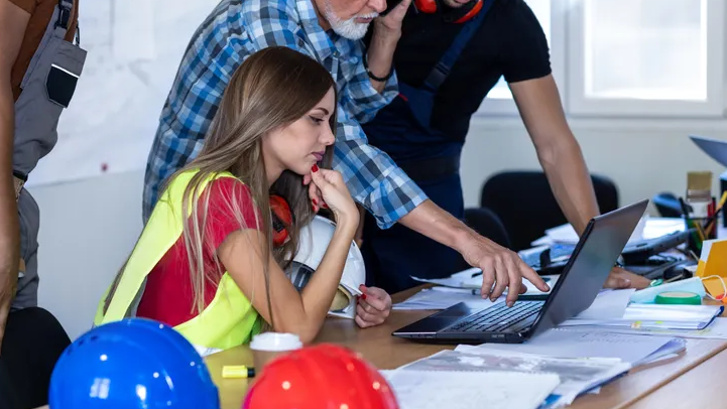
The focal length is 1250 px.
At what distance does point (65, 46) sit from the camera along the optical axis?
2.32 m

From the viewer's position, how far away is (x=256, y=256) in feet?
7.06

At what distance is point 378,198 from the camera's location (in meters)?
2.55

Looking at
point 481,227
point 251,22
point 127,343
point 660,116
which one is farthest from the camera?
point 660,116

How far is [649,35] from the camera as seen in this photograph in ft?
15.2

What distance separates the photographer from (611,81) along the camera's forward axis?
472cm

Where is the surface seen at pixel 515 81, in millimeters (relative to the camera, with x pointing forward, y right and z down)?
(3154, 380, -309)

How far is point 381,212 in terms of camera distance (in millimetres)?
2556

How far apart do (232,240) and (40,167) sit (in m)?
1.71

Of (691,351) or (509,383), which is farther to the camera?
(691,351)

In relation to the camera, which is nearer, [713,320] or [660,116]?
[713,320]

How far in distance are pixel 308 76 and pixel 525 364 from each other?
74 centimetres

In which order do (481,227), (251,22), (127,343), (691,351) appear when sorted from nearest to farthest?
(127,343) < (691,351) < (251,22) < (481,227)

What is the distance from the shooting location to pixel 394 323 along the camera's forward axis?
2333 mm

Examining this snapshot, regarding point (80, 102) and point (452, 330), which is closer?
point (452, 330)

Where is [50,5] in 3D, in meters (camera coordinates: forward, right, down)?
(2.27, -0.57, -0.37)

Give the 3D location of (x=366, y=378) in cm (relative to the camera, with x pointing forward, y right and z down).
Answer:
(136, 0, 19)

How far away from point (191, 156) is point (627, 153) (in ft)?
8.13

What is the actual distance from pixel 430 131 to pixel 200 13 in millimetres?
1448

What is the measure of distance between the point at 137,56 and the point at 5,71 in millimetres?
1930

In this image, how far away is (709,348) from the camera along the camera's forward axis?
208cm

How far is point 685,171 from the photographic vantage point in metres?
4.67

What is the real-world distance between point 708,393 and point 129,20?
8.85 ft
